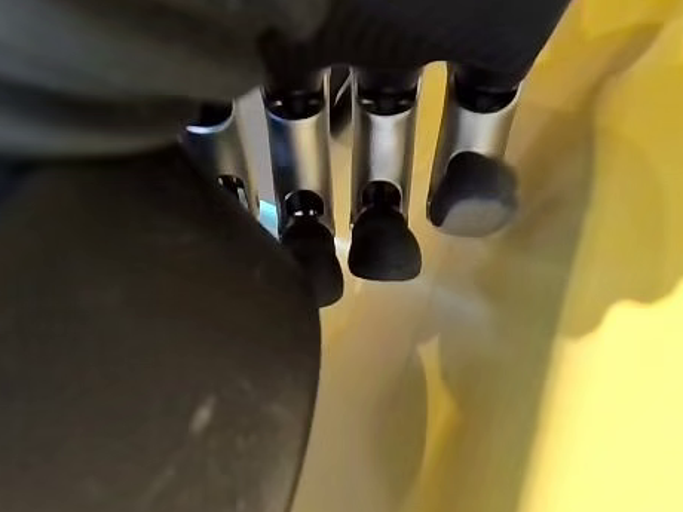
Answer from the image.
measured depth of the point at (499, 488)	5.5 in
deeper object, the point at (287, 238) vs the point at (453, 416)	The point at (453, 416)
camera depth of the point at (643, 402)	4.8 in
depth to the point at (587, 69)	6.8 in
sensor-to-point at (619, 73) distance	6.5 in
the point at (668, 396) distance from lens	4.7 in
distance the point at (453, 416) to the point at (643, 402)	2.4 in
